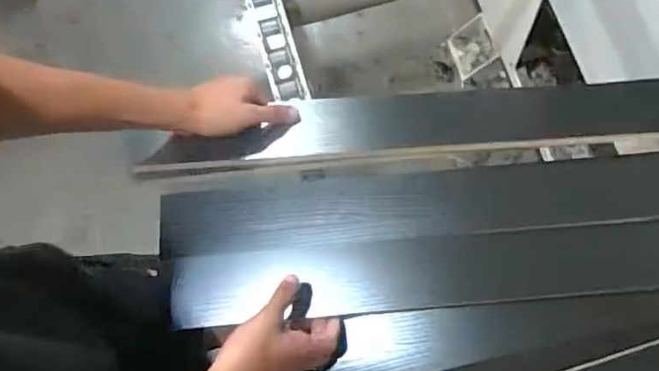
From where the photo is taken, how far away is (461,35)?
168.7 centimetres

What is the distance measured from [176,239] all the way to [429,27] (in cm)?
122.0

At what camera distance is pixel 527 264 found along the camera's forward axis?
27.06 inches

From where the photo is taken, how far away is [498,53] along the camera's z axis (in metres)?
1.571

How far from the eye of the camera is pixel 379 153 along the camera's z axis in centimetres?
70.2

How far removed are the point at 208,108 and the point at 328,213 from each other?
0.611ft

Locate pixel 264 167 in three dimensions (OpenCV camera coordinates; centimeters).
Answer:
(-7.5, -2.1, 71.7)

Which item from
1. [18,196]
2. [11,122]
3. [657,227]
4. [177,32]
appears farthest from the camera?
[177,32]

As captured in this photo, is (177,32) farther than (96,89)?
Yes

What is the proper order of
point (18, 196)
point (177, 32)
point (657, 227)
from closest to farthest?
1. point (657, 227)
2. point (18, 196)
3. point (177, 32)

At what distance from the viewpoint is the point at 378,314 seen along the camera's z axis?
708 millimetres

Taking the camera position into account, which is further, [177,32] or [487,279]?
[177,32]

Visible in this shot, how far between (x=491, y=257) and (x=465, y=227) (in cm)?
4.8

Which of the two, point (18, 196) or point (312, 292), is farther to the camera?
point (18, 196)

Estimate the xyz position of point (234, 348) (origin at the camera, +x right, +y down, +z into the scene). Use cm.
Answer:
(-9.0, 15.8, 57.5)

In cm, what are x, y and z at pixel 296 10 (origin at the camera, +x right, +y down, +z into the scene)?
(-5.7, -33.1, 112.9)

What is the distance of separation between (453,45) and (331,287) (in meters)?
1.187

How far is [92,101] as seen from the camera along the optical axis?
627mm

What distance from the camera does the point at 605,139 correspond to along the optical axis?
0.658m

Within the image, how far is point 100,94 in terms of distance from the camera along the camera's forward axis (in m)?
0.626

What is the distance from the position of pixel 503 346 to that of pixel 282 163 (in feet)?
1.161

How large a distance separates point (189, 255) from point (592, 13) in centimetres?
90.8

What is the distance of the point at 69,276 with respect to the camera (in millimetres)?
656
